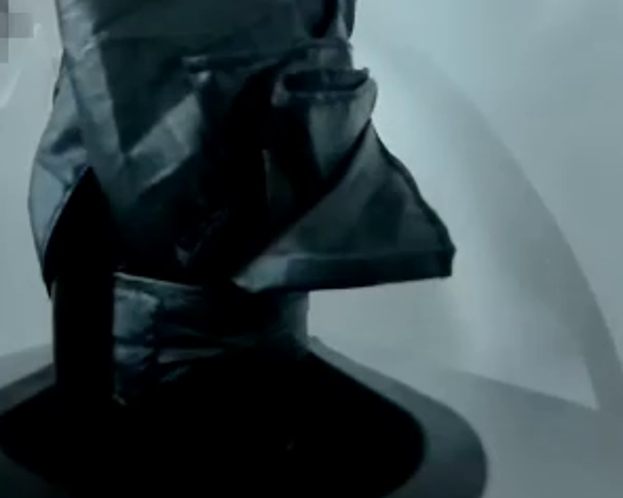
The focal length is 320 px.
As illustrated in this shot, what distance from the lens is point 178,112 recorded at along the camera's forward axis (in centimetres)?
5.9

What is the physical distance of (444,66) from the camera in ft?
0.543

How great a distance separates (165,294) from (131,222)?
0.018 m

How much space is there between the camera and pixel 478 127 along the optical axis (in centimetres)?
17.2

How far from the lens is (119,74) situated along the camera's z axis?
0.053 metres

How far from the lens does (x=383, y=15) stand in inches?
6.14

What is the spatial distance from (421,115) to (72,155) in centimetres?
21.7

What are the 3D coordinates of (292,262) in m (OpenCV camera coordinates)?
(-0.004, 0.003, 0.067)

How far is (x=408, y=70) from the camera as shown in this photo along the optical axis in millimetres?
203

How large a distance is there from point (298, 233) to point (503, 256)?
0.140m

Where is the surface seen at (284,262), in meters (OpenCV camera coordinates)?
(-0.005, 0.003, 0.066)

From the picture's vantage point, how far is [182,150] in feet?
0.198

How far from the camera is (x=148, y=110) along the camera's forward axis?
0.057 metres

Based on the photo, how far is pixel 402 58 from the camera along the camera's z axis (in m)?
0.201

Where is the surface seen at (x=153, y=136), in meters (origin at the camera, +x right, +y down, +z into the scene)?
(-0.032, -0.023, 0.058)
